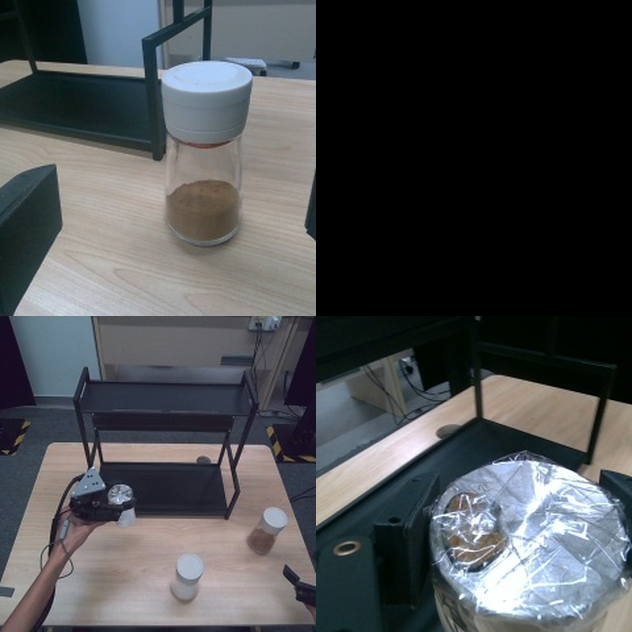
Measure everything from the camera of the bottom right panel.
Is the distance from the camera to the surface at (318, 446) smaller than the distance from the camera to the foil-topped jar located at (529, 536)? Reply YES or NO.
NO.

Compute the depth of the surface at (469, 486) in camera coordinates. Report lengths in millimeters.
89 mm.

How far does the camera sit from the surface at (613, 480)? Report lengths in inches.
3.6 in.

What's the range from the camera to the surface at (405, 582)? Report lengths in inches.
2.8 in.

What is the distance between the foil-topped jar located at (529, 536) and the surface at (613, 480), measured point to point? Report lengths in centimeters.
3.8 cm.

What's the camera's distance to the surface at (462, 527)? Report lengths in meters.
0.076 m.

